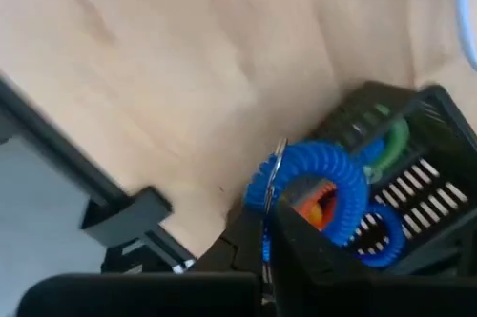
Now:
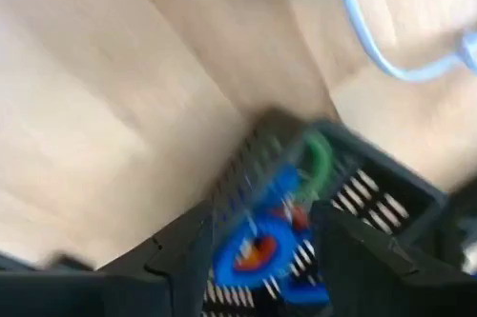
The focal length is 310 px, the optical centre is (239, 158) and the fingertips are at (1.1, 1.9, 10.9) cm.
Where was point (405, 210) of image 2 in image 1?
[467, 193]
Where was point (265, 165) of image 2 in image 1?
[371, 124]
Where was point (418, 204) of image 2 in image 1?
out of view
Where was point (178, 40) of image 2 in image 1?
[309, 6]
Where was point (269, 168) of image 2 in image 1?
[376, 126]
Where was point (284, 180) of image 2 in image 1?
[372, 146]
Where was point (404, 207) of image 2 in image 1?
[467, 190]
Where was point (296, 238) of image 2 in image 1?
[366, 205]
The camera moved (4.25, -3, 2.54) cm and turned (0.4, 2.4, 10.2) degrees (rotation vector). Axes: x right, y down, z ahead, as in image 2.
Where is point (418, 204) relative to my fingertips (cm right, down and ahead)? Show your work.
Same point in image 1: out of view, so can't triangulate
Estimated depth ≈ 17.5 cm
Right of the camera = (x − centre x) × depth / focal length = (418 − 239) × 17.5 / 310 = 10.1 cm
Down from the camera = (y − centre y) × depth / focal length = (204 − 158) × 17.5 / 310 = 2.6 cm
Offset = (right, down, depth) − fingertips = (10.1, 2.6, 17.5) − (1.1, 1.9, 10.9) = (9.0, 0.7, 6.6) cm
Would the fingertips close on that exact spot? no
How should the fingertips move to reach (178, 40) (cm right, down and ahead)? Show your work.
Same point in image 1: (309, 6)
Lens distortion: small
With the camera's turn undone = (309, 6) rotated by (-0.4, -2.4, -10.2) degrees = (268, 1)
Shift in x = 268 − 178 = 90 px
Pixels from centre = 268 − 239 = 29 px
Depth = (focal length × move right − pixels from centre × move ahead) / shift = (310 × 4.25 − 29 × 2.54) / 90 = (1317.5 − 73.66) / 90 = 1243.84 / 90 = 13.8 cm
Right of the camera = (x − centre x) × depth / focal length = (178 − 239) × 13.8 / 310 = -2.7 cm
Down from the camera = (y − centre y) × depth / focal length = (40 − 158) × 13.8 / 310 = -5.3 cm
Offset = (right, down, depth) − fingertips = (-2.7, -5.3, 13.8) − (1.1, 1.9, 10.9) = (-3.8, -7.2, 2.9) cm
Would the fingertips close on that exact spot? no
